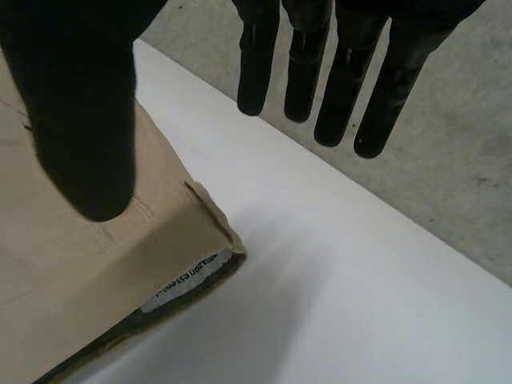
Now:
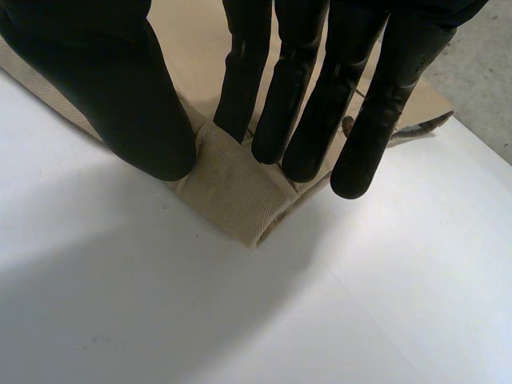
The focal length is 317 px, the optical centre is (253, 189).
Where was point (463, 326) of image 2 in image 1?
out of view
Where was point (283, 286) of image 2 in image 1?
out of view
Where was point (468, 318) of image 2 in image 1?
out of view
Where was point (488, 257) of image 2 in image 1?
out of view
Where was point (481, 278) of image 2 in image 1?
out of view
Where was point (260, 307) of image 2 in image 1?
out of view
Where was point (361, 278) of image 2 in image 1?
out of view
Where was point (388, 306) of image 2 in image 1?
out of view
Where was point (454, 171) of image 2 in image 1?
[388, 282]
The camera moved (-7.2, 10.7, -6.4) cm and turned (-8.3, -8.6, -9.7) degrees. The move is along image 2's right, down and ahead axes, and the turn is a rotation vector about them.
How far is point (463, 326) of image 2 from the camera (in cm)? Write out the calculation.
Match in image 1: out of view, so can't triangulate
Depth ~ 28.3 cm
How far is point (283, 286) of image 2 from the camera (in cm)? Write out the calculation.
Match in image 1: out of view, so can't triangulate
Depth ~ 23.9 cm
